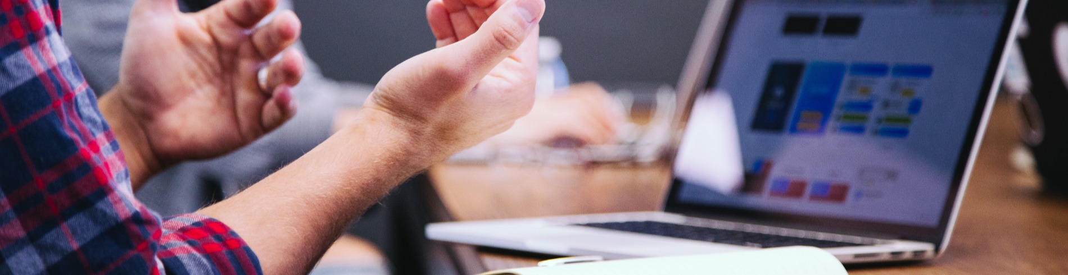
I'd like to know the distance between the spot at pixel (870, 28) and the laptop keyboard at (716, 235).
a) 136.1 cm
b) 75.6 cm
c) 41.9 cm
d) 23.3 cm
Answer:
d)
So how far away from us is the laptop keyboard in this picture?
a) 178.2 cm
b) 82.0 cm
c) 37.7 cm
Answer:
b)
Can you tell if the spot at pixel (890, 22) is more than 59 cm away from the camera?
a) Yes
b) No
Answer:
a)
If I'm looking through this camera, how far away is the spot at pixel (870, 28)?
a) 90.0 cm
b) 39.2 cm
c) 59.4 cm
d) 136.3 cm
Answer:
a)
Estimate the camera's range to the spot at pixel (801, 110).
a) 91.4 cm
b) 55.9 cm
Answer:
a)
